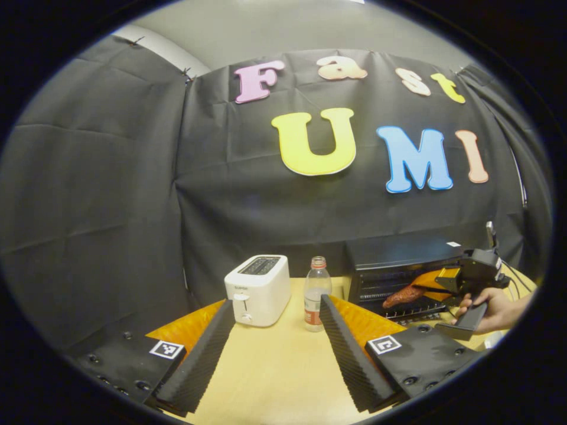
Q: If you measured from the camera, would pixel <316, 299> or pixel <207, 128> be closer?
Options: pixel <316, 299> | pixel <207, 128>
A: pixel <316, 299>
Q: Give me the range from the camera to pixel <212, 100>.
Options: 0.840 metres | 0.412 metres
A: 0.840 metres
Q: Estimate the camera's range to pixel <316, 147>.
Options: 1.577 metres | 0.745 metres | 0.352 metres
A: 0.745 metres
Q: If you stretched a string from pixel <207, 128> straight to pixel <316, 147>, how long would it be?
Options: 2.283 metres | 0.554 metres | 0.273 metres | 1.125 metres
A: 0.554 metres
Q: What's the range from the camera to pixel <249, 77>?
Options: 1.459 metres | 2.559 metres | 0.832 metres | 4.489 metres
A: 0.832 metres
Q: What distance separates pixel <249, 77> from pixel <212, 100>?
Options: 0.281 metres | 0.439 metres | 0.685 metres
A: 0.281 metres
